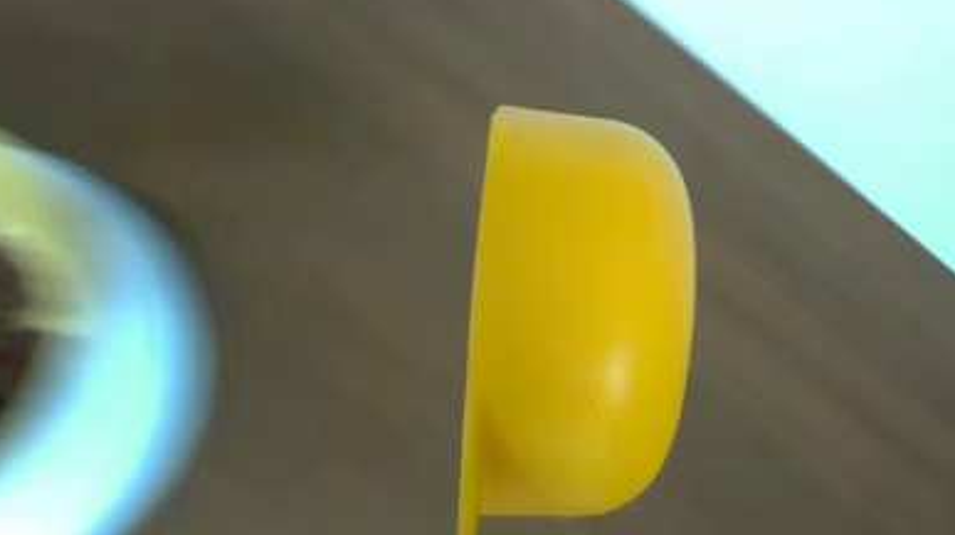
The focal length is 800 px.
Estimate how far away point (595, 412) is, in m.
0.10
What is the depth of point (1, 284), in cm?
24.2
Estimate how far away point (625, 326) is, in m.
0.10
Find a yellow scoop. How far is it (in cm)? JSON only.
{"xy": [581, 306], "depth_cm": 10.5}
